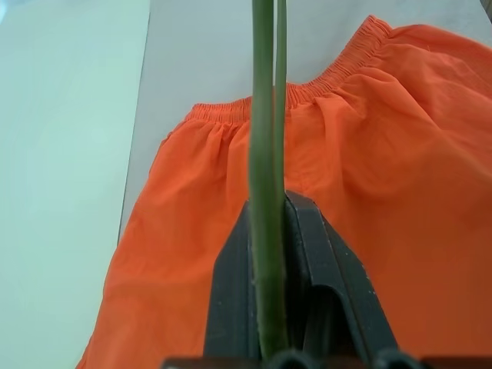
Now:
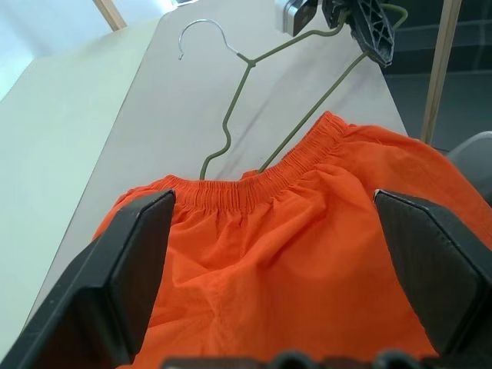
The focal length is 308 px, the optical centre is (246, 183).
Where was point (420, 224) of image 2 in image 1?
on the gripper
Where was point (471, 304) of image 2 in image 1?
on the gripper
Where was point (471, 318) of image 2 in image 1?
on the gripper
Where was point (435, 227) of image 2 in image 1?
on the gripper
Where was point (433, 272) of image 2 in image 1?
on the gripper
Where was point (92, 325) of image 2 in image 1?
on the gripper
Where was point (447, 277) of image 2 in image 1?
on the gripper
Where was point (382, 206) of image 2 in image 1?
on the gripper
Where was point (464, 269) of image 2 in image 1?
on the gripper
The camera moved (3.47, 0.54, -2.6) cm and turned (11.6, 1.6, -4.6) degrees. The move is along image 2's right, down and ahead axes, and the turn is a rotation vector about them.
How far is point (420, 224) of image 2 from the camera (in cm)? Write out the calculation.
Match in image 1: it moves with the camera, so can't triangulate
Depth ≈ 8.0 cm
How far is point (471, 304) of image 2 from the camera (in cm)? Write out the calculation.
Match in image 1: it moves with the camera, so can't triangulate
Depth ≈ 6.2 cm
